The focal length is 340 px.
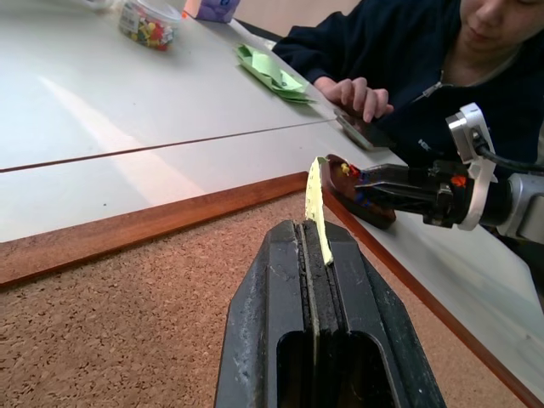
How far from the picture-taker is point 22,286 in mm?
122

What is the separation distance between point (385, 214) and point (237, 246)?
0.21m

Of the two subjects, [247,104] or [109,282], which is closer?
[109,282]

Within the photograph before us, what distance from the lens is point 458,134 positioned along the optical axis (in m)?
0.30

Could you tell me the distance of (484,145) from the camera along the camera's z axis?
0.29 metres

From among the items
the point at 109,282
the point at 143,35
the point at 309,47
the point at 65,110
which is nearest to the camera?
the point at 109,282

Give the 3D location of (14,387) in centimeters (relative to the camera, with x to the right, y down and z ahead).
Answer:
(-7.8, 5.5, 10.1)

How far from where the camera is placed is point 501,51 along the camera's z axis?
596 millimetres

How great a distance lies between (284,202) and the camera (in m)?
0.27

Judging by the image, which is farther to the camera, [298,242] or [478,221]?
[478,221]

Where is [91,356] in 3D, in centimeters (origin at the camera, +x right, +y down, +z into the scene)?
(-6.4, 5.3, 11.8)

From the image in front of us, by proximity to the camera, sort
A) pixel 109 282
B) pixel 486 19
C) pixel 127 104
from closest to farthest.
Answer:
pixel 109 282 < pixel 127 104 < pixel 486 19

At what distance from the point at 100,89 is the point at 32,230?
0.536 ft

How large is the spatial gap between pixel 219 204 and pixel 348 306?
0.16m

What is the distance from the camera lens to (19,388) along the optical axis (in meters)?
0.10

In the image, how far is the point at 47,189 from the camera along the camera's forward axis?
17.3cm

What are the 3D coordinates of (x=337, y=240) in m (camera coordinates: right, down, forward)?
(0.015, 0.008, 0.078)

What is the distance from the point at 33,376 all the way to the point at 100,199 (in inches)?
4.06

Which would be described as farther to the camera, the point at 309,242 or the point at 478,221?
the point at 478,221

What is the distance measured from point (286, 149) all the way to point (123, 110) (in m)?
0.18

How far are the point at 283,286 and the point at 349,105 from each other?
2.044ft

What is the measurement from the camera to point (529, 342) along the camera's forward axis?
0.35 meters

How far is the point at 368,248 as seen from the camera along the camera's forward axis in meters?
0.28
